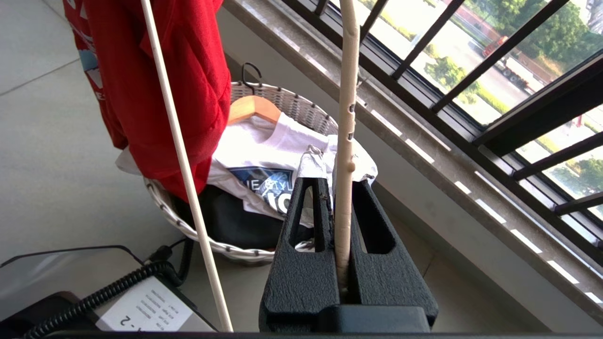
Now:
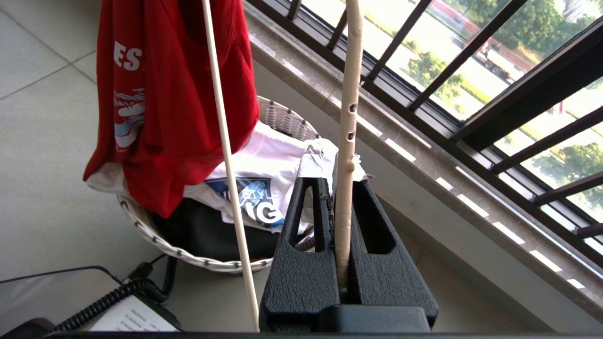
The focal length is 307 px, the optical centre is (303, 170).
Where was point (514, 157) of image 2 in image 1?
[535, 165]
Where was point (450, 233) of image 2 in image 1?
[464, 237]
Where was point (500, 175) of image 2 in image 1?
[521, 182]
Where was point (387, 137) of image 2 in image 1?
[407, 137]
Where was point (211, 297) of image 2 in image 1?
[224, 285]
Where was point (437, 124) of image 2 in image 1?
[460, 127]
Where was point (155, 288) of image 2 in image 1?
[173, 271]
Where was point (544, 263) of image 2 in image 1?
[561, 274]
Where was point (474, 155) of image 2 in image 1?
[495, 160]
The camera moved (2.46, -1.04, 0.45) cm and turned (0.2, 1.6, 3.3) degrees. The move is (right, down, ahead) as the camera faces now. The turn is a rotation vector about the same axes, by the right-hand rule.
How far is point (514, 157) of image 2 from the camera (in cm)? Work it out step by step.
Same point in image 1: (535, 165)
Lens distortion: small
With the camera's turn undone = (535, 165) rotated by (-0.2, -1.6, -3.3) degrees = (521, 153)
Disparity in x = 521 - 514 = 7 px, too small to triangulate
Depth: about 71.9 cm
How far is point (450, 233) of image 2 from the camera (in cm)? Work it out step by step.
Same point in image 1: (464, 237)
Lens distortion: small
With the camera's turn undone = (464, 237) rotated by (-0.2, -1.6, -3.3) degrees = (457, 228)
Disparity in x = 457 - 450 = 7 px, too small to triangulate
Depth: about 88.6 cm
